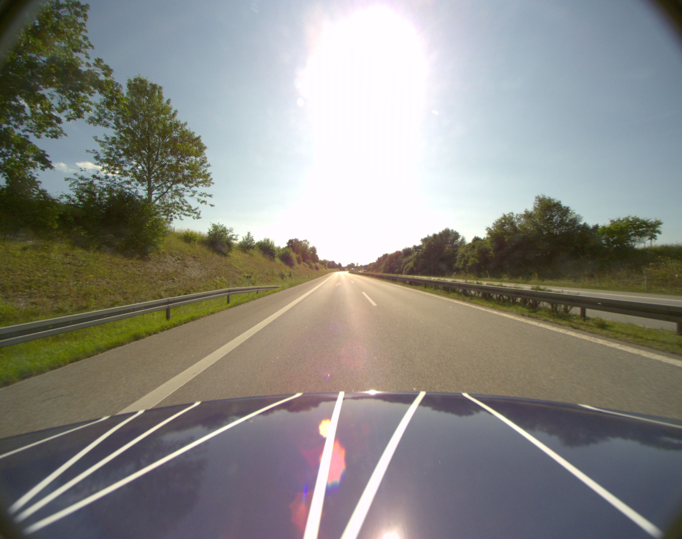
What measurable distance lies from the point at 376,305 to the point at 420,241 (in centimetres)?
6181

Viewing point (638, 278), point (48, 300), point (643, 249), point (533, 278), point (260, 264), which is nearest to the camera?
point (48, 300)

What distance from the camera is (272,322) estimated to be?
805cm

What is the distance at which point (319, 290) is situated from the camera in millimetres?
19277

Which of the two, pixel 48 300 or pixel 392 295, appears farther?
pixel 392 295

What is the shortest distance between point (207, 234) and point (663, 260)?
41579 millimetres

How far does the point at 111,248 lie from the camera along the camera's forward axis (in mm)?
13625

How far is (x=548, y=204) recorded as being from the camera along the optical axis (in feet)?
95.9

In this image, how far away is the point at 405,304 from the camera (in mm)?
11013

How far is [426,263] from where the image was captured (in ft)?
206

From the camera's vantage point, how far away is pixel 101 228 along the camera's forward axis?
14.7 meters

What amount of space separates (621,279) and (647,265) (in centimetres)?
233

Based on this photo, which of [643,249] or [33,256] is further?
[643,249]

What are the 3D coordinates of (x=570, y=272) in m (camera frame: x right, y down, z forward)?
(24.00, 0.06, 25.15)

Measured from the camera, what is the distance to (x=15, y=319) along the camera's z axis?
21.7ft

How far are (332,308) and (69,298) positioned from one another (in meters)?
9.36

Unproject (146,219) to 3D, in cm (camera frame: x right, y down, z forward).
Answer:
(-1213, -328, 1487)

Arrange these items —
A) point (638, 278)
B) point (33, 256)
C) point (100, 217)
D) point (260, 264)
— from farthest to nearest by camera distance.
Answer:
point (260, 264)
point (638, 278)
point (100, 217)
point (33, 256)

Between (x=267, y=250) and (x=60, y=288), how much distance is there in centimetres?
3754

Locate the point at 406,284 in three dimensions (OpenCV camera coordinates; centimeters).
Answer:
(617, 123, 2310)

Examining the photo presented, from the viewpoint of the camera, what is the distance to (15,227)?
401 inches

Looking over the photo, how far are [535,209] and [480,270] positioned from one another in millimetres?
12395
